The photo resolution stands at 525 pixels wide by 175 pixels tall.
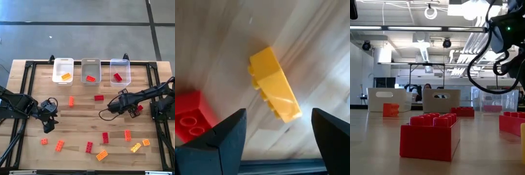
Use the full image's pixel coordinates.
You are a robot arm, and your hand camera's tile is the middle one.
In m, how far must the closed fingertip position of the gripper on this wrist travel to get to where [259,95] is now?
0.06

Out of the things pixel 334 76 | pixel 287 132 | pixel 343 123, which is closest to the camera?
pixel 343 123

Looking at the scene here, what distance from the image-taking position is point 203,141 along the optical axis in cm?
6.3

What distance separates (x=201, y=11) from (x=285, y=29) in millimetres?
60

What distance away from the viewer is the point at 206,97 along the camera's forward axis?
14.9cm

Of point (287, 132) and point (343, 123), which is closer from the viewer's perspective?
point (343, 123)

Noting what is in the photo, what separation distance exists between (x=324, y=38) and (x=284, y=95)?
0.06 m

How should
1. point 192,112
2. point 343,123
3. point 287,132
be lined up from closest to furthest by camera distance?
point 343,123 → point 192,112 → point 287,132

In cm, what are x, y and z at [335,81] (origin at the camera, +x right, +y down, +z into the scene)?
(8.4, -0.7, 17.9)

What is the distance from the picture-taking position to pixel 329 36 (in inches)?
5.24

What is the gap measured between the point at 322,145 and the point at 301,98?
99 millimetres

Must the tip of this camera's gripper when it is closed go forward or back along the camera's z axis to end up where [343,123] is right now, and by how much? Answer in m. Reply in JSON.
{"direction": "back", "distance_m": 0.029}

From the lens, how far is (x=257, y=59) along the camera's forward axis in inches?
4.90

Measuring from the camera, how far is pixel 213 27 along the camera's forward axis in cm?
10.6

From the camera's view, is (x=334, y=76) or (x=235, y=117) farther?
(x=334, y=76)

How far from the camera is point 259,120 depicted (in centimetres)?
19.6

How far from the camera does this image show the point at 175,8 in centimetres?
9.3

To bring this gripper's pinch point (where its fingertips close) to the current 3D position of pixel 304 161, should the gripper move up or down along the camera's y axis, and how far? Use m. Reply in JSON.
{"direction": "down", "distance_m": 0.137}

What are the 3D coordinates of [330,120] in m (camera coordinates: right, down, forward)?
(0.036, 0.018, 0.082)

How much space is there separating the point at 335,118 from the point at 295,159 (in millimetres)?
272

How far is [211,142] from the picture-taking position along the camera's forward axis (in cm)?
6.2

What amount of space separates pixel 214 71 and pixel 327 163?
0.10 metres

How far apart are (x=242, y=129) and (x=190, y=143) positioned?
0.04 m

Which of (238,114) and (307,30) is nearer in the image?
(238,114)

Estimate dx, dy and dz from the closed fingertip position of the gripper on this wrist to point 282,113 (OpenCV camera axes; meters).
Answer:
(0.005, 0.004, 0.031)

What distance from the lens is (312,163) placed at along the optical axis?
33.5cm

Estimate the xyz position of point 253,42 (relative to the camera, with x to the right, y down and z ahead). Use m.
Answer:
(-0.007, -0.034, 0.121)
